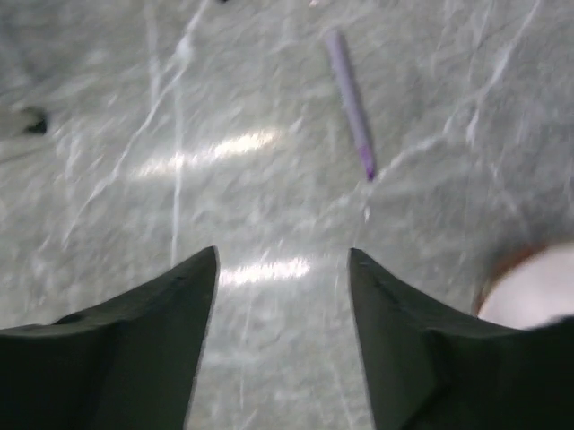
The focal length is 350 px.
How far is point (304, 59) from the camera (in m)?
0.25
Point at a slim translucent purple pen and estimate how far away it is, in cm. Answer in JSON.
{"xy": [342, 66], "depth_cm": 24.5}
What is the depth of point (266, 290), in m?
0.29
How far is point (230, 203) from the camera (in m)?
0.28
